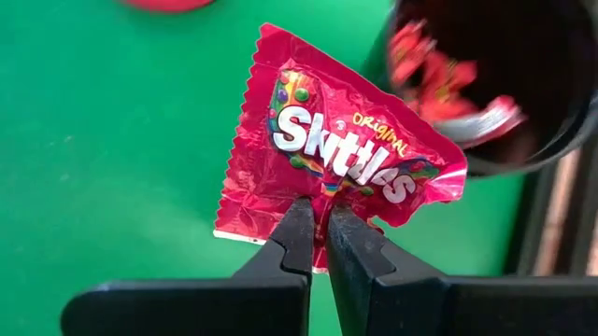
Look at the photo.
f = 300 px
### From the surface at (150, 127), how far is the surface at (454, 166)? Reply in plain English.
The surface at (150, 127) and the surface at (454, 166) sit about 9.4 in from each other.

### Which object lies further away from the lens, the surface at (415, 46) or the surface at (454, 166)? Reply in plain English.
Between the surface at (415, 46) and the surface at (454, 166), the greater distance from the camera belongs to the surface at (415, 46).

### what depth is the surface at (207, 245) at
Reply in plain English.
The surface at (207, 245) is at a depth of 10.2 in.

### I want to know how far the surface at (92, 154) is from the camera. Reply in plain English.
From where the picture was taken, the surface at (92, 154) is about 9.9 in away.

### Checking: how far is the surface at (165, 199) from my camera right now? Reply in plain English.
In this image, the depth of the surface at (165, 199) is roughly 10.1 in.

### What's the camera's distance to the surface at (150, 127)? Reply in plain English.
The z-distance from the camera to the surface at (150, 127) is 10.2 in.

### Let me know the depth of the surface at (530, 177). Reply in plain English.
The depth of the surface at (530, 177) is 11.6 in.

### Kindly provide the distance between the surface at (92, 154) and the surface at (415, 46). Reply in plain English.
The estimated distance from the surface at (415, 46) to the surface at (92, 154) is 11.3 in.

